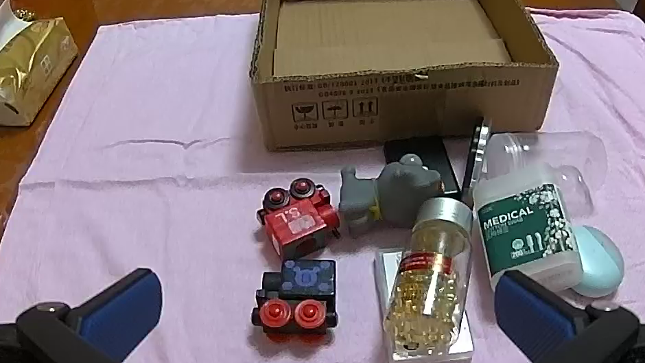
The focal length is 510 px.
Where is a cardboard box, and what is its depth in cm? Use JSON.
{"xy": [370, 46], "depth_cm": 52.5}
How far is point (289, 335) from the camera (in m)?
0.322
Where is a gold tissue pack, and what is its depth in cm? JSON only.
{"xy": [24, 58], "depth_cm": 47.7}
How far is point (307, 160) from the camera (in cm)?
43.2
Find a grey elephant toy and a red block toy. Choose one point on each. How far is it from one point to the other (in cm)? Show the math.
Grey elephant toy: pixel (390, 198), depth ≈ 35.1 cm
Red block toy: pixel (298, 217), depth ≈ 35.7 cm
Gap across the image ≈ 6.5 cm
Depth gap = 35.7 − 35.1 = 0.6 cm
Distance = √(gap across the image² + depth gap²) = √(6.5² + 0.6²) = 6.5 cm
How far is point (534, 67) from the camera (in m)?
0.387
